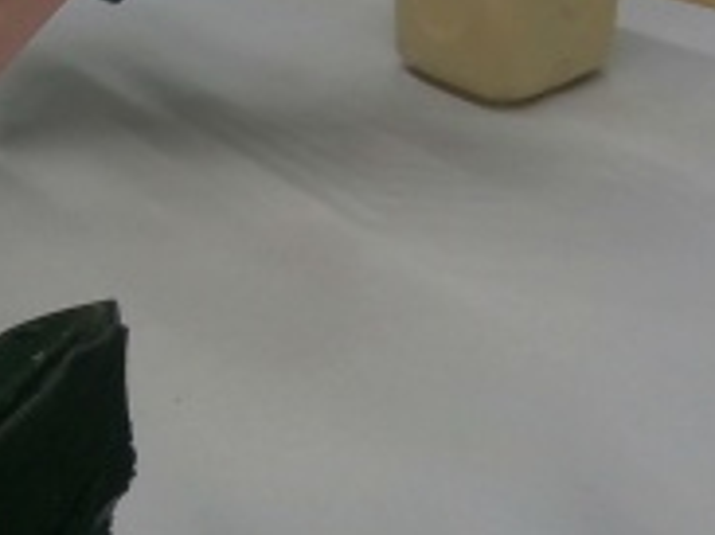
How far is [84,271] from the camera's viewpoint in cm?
28.0

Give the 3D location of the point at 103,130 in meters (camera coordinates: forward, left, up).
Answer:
(0.363, 0.105, 0.057)

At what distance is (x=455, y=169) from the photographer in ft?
1.07

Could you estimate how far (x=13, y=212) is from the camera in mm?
312

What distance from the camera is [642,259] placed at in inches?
10.77

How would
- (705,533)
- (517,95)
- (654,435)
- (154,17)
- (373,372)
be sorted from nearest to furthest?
(705,533) → (654,435) → (373,372) → (517,95) → (154,17)

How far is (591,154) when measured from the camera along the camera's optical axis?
0.33m

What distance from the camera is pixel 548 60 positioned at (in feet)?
1.17

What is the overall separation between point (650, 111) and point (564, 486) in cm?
21.9

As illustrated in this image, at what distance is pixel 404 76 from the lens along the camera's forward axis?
40.3cm

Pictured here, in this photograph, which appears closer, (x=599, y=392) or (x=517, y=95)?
(x=599, y=392)

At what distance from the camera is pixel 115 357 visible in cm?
8.7

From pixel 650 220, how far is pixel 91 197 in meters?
0.20

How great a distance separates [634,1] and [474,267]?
0.28 meters

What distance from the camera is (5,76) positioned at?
0.41 m

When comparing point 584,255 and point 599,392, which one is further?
point 584,255

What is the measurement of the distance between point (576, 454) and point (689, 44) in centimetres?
29.3

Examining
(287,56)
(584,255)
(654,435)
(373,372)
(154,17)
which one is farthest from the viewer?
(154,17)

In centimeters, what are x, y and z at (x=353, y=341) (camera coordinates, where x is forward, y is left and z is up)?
(24.5, 0.1, -2.2)

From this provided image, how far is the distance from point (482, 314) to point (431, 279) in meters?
0.02

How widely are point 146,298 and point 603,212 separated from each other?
0.520 ft

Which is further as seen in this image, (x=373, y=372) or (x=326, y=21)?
(x=326, y=21)

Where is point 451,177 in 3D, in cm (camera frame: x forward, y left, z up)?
(32.1, -3.6, 3.4)
